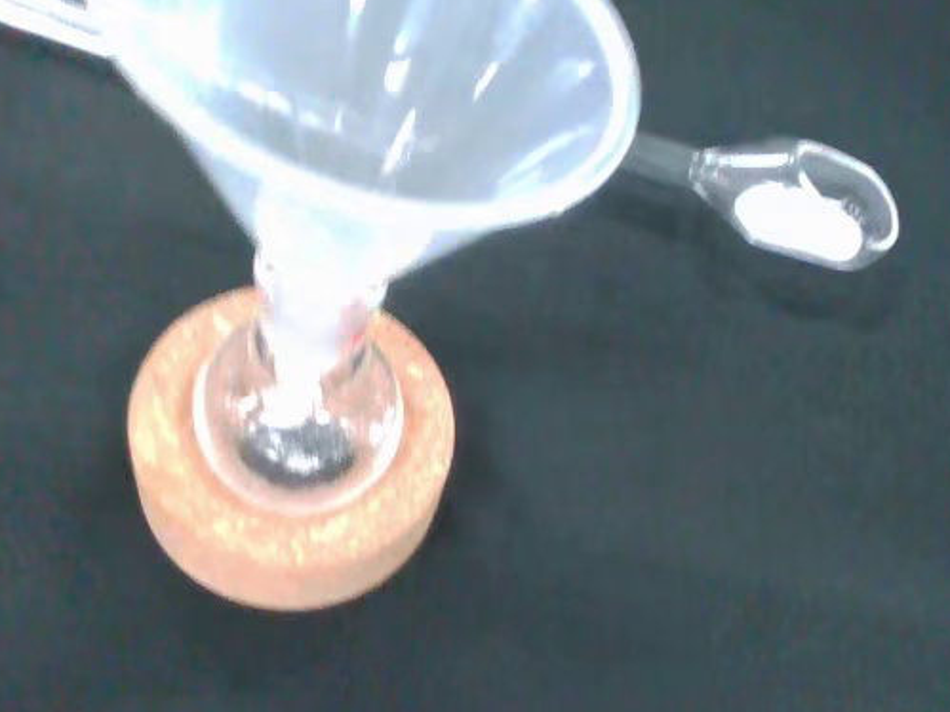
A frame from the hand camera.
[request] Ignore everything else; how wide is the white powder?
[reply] 2.4 cm
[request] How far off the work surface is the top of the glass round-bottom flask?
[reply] 9.5 cm
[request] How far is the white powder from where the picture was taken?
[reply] 39.3 cm
